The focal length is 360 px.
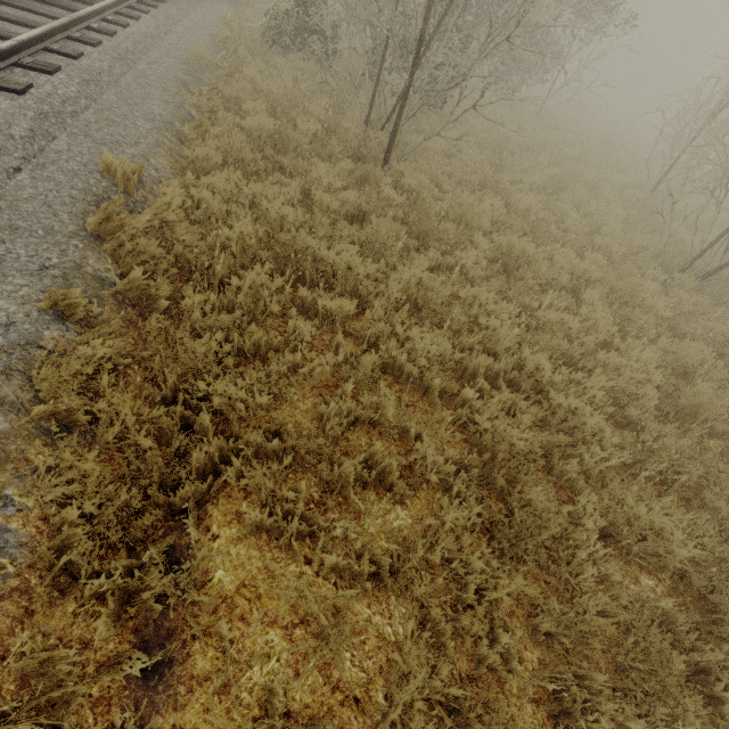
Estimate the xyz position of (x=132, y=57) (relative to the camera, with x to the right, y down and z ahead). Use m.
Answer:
(-4.52, -5.99, 7.11)

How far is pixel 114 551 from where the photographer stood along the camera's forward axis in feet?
8.00

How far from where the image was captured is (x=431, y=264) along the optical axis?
19.1 feet

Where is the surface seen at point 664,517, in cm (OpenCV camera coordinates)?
(252, 129, 306)

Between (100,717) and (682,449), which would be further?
(682,449)

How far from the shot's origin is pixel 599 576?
3266 millimetres

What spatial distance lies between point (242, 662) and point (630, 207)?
1481cm

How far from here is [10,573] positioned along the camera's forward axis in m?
2.08

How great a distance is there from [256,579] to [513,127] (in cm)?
1676

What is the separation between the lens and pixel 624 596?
3191 mm

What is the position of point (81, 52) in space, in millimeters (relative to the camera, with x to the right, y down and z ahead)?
(-4766, -5245, 6137)

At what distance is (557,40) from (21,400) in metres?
21.8

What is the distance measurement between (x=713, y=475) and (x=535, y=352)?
99.7 inches

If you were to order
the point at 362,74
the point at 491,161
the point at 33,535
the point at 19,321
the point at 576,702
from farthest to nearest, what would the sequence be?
the point at 362,74
the point at 491,161
the point at 19,321
the point at 576,702
the point at 33,535

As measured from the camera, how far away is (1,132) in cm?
410

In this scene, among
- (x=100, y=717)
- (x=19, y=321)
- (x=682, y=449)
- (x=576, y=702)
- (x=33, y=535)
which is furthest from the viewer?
(x=682, y=449)

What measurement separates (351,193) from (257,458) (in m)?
4.98

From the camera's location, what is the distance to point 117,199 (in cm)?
362

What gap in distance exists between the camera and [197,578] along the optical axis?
251 centimetres

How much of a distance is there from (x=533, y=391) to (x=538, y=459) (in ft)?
3.12

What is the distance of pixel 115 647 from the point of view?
2168 millimetres

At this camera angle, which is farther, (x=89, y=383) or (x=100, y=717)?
(x=89, y=383)

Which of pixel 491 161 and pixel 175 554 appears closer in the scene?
pixel 175 554
